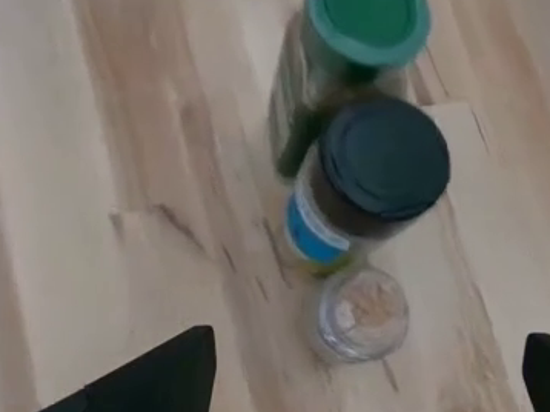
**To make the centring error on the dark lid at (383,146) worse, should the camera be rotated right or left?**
left

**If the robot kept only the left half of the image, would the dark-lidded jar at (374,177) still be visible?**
no

